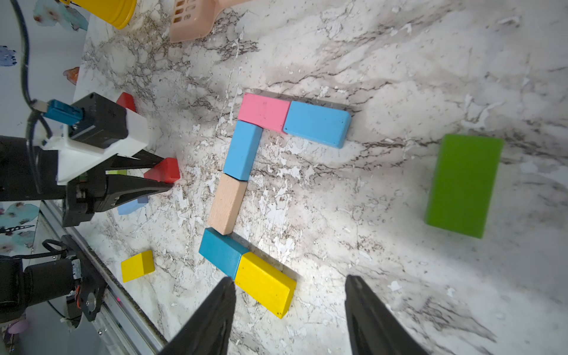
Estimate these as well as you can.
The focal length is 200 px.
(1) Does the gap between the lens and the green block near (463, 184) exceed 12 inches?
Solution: No
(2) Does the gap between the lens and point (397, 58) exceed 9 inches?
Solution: No
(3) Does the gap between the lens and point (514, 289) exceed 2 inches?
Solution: Yes
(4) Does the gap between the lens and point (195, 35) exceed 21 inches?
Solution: No
